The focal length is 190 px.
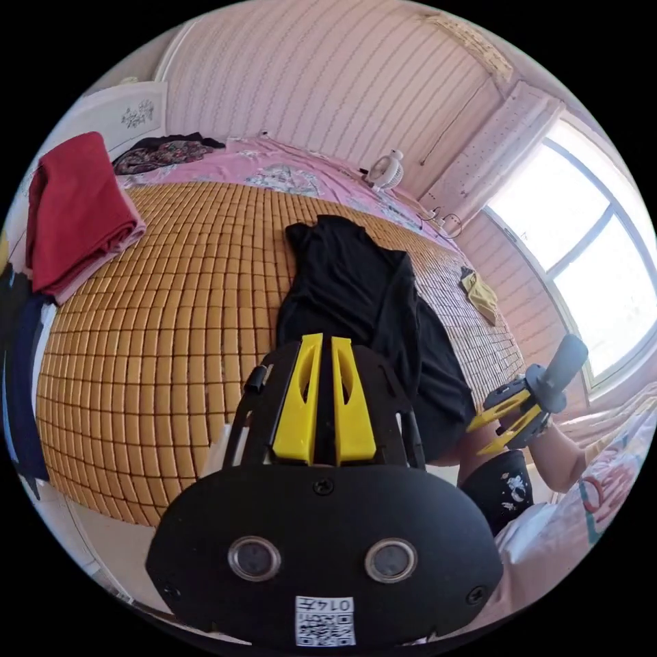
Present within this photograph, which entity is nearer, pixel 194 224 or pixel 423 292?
pixel 194 224

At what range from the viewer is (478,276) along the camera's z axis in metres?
0.787

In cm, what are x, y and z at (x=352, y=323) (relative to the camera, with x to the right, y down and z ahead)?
(3.6, -2.0, 34.3)

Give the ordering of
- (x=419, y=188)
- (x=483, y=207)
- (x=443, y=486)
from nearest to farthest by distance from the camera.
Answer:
(x=443, y=486)
(x=483, y=207)
(x=419, y=188)

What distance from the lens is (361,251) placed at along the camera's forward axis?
48.9 centimetres

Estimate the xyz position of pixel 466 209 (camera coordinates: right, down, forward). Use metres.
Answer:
(1.141, -1.060, 1.193)

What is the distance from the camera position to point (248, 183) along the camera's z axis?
19.23 inches

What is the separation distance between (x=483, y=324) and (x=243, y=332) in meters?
0.839

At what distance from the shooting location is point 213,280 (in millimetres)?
277

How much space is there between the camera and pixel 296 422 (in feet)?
0.227

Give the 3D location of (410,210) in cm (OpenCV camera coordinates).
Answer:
(49.2, -78.2, 101.0)

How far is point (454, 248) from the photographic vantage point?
1023 mm

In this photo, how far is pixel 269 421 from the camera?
6.8cm

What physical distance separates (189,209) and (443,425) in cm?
73.6

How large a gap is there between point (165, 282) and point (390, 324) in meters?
0.421

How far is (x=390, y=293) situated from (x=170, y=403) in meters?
0.461

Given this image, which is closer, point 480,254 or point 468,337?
point 468,337

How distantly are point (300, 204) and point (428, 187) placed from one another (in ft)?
6.048

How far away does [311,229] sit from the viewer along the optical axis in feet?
1.370

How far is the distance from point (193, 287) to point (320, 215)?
389 mm

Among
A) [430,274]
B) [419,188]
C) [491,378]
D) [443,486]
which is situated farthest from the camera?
[419,188]

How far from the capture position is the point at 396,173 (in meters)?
0.821

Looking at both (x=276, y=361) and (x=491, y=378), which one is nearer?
(x=276, y=361)
